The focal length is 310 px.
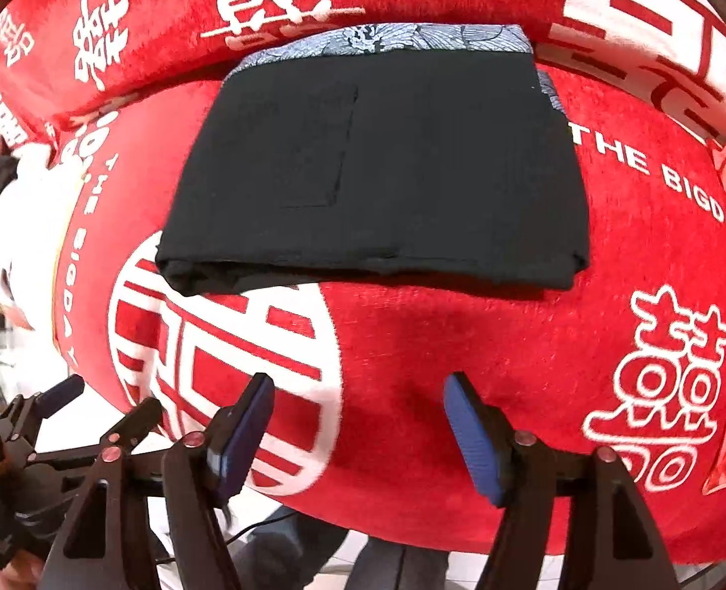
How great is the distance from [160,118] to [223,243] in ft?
1.122

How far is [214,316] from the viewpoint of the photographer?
0.763ft

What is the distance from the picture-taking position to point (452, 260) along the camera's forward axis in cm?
14.1

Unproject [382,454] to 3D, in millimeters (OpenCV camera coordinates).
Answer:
(14, 110, 192)

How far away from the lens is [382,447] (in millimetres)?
192

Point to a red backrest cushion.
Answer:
(167, 14)

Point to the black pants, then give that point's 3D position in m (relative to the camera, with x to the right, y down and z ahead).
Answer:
[381, 169], at (0.010, -0.068, 0.155)

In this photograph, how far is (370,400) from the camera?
0.195m

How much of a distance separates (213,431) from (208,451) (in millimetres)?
11

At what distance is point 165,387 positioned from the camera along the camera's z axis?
26.1 cm

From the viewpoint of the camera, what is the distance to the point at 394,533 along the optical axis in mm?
204

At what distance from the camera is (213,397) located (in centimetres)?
22.8

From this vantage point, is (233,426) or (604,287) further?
(604,287)

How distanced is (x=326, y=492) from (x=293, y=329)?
0.135m

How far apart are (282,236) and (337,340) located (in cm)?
7.9

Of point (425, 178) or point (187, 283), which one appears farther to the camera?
point (187, 283)

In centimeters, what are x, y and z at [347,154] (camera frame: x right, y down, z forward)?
(-0.8, -8.0, 16.2)

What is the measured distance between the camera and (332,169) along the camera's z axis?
16.3 cm
